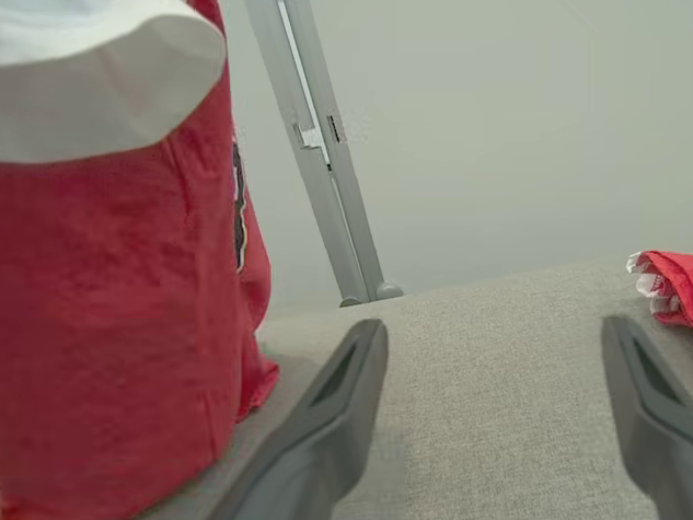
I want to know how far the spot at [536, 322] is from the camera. about 387 mm
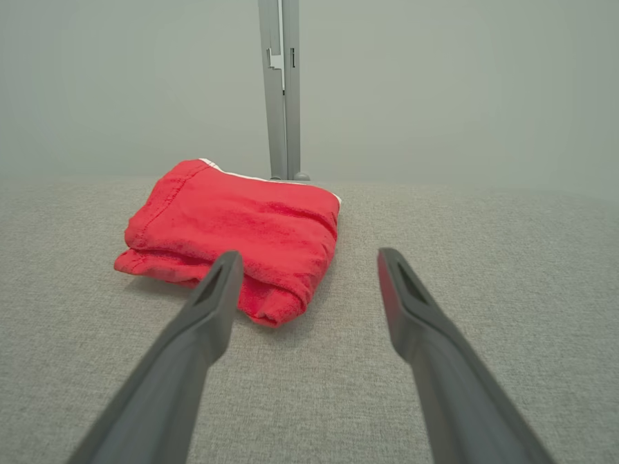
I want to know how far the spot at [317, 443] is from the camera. about 176 mm
